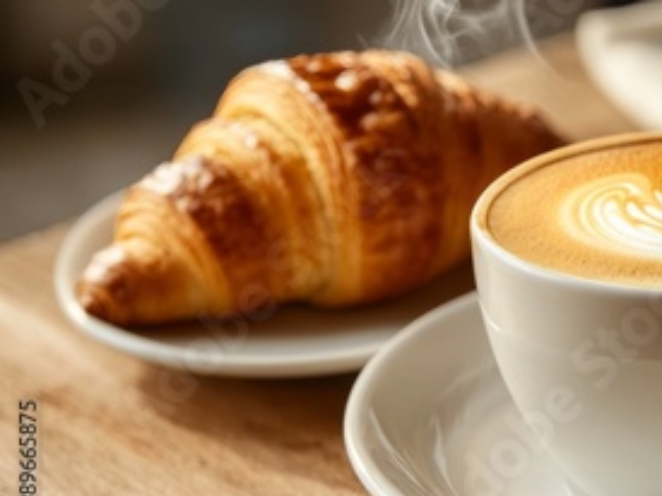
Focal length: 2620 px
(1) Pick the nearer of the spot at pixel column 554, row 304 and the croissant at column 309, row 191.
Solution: the spot at pixel column 554, row 304
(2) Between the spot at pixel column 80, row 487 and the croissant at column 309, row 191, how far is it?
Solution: 12.1 cm
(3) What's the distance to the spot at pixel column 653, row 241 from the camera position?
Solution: 56.7 cm
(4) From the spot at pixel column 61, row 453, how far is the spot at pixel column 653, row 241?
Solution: 16.3 cm
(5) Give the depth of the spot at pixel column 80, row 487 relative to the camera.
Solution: 61.5 cm
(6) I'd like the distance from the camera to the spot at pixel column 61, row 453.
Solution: 63.2 cm
